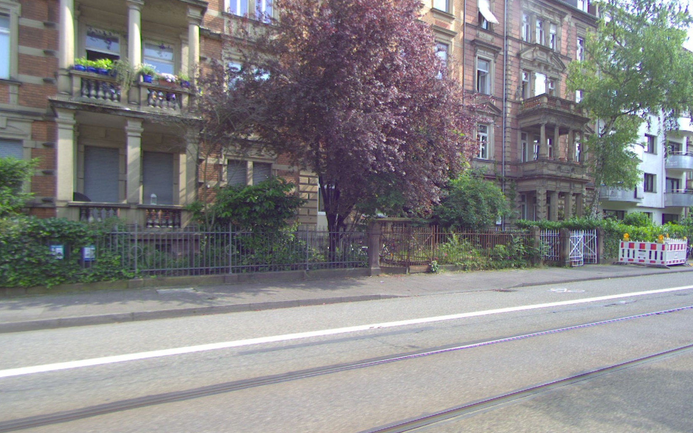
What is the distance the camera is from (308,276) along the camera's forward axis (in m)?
11.2

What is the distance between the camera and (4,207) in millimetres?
10304

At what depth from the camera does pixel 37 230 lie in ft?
27.9

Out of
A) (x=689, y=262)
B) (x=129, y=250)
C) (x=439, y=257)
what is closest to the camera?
(x=129, y=250)

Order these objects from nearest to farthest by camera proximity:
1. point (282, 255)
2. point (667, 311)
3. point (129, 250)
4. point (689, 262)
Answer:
1. point (667, 311)
2. point (129, 250)
3. point (282, 255)
4. point (689, 262)

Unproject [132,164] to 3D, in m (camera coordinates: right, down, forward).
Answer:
(-6.53, -1.53, 12.96)

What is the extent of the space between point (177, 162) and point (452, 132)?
978 centimetres

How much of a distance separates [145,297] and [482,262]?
10923 mm

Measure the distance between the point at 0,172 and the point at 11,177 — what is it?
1.85ft

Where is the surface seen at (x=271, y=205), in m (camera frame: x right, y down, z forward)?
(-1.92, -0.28, 10.83)

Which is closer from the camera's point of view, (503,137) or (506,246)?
(506,246)

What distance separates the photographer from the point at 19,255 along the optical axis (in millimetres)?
8351

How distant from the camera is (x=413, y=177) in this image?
42.9ft

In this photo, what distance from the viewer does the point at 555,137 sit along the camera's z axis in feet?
77.2

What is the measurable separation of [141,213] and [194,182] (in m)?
1.84

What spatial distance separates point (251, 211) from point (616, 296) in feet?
28.7

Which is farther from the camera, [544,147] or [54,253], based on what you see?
[544,147]

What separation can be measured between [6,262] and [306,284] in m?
6.00

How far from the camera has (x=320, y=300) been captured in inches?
346

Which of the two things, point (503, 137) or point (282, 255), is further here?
point (503, 137)

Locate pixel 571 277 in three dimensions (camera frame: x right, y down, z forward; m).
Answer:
(7.27, 1.89, 13.18)

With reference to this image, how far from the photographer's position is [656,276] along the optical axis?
516 inches

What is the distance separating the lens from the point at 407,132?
11509 millimetres
